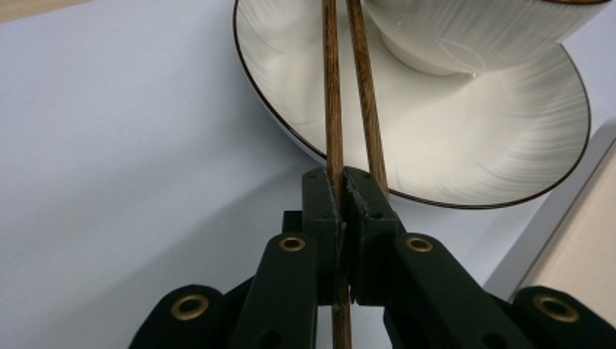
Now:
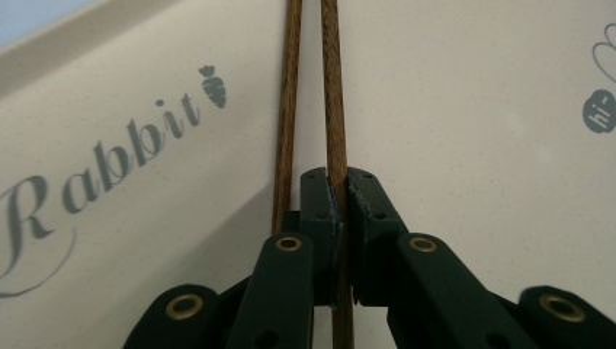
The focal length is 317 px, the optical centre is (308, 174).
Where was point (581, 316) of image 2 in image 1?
on the gripper
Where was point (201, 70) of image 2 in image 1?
out of view
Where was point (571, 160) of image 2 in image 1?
out of view
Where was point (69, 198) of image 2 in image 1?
out of view
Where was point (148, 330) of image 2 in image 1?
on the gripper
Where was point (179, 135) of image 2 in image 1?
out of view
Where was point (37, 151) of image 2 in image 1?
out of view
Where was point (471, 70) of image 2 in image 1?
out of view
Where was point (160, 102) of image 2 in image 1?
out of view
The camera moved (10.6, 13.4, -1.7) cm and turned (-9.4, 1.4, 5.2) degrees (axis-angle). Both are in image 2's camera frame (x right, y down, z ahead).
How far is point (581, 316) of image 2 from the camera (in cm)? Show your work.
Match in image 1: it moves with the camera, so can't triangulate
Estimated depth ≈ 5.0 cm
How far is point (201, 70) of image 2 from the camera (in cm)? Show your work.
Match in image 1: out of view, so can't triangulate
Estimated depth ≈ 13.2 cm
